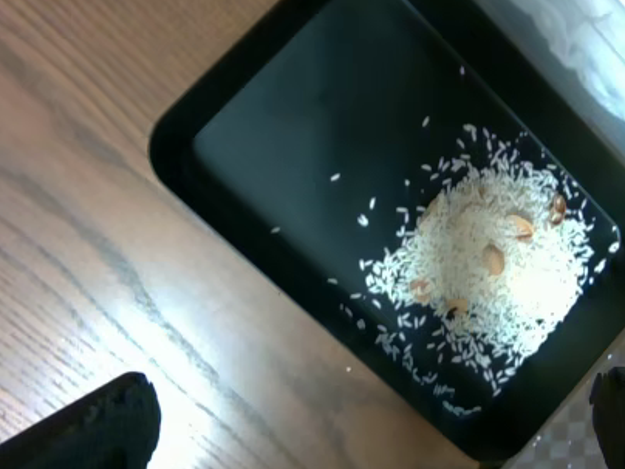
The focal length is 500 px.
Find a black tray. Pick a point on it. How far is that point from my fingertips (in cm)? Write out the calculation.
Where the fingertips would meet: pixel (367, 398), depth ~ 9.5 cm
Black tray: pixel (303, 110), depth ~ 30.0 cm
Forward = object depth - fingertip depth = 30.0 - 9.5 = 20.5 cm
Right of the fingertips ~ -4.0 cm
Down from the fingertips ~ -9.9 cm
Straight-line distance = sqrt(forward**2 + right**2 + down**2) = sqrt(20.5**2 + (-4.0)**2 + (-9.9)**2) = 23.1 cm
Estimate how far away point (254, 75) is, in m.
0.294
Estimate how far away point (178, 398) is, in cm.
29.3
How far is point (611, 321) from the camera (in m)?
0.321
